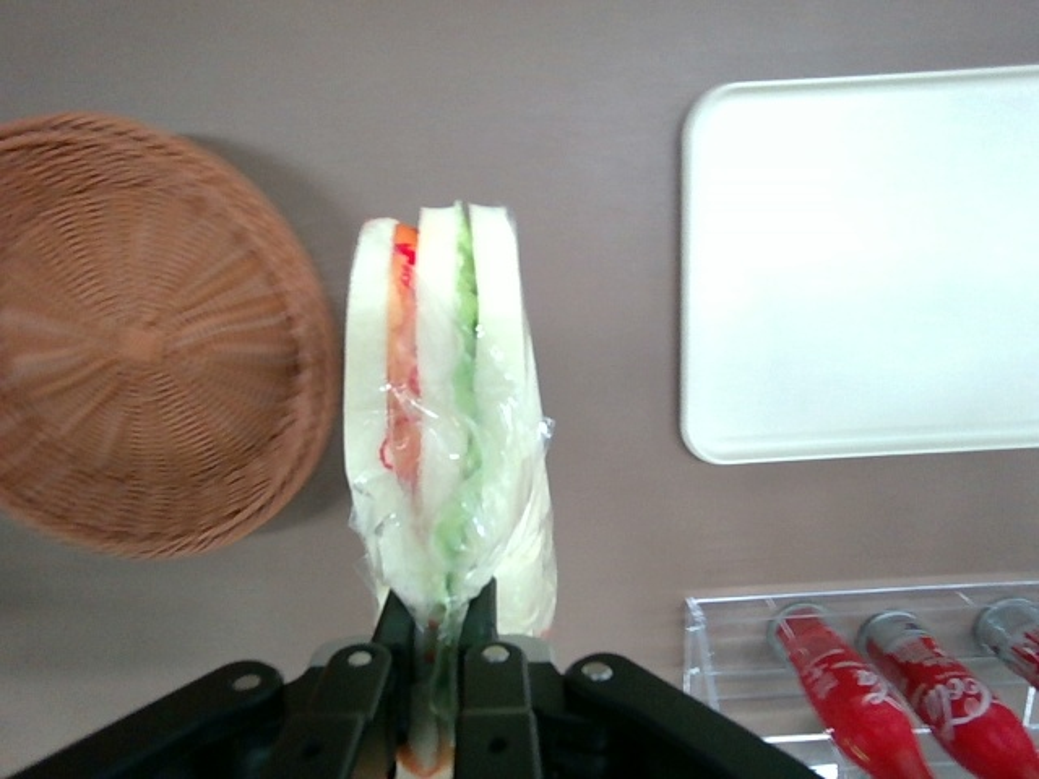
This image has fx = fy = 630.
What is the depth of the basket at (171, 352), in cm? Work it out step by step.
True size ≈ 28.3 cm
Edge pixels: (169, 135), (169, 555)
Apparent size = 555 - 135 = 420 px
Depth = focal length × true size / apparent size = 630 × 28.3 / 420 = 42.5 cm
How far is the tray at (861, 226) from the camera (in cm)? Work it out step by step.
True size ≈ 26.5 cm
Edge pixels: (860, 78), (860, 455)
Apparent size = 455 - 78 = 377 px
Depth = focal length × true size / apparent size = 630 × 26.5 / 377 = 44.3 cm
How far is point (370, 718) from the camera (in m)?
0.09
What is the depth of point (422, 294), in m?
0.18
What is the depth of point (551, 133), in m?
0.43
